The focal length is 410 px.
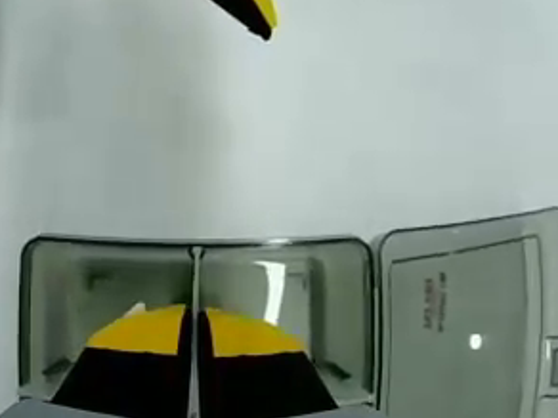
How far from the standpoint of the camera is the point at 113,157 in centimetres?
17.0

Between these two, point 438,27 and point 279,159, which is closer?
point 279,159

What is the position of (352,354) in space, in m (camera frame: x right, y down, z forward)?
(0.030, 0.056, 0.148)

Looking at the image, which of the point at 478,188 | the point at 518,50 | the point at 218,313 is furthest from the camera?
the point at 518,50

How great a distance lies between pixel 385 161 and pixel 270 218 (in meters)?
0.063

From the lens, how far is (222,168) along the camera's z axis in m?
0.178

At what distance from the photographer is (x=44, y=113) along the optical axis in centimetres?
16.7

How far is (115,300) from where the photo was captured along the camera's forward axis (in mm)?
160

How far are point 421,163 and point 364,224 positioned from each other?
45 millimetres

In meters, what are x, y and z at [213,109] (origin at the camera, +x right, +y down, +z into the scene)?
(-0.030, -0.046, 0.182)

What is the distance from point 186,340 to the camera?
9.9 cm

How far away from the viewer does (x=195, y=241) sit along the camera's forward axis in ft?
0.556

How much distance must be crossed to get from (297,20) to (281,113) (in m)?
0.056

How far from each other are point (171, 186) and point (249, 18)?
0.082 meters

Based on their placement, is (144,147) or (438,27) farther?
(438,27)

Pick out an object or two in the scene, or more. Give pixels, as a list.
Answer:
- thin clear divider [193,285]

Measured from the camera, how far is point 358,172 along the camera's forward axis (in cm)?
18.9

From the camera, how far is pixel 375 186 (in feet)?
0.620
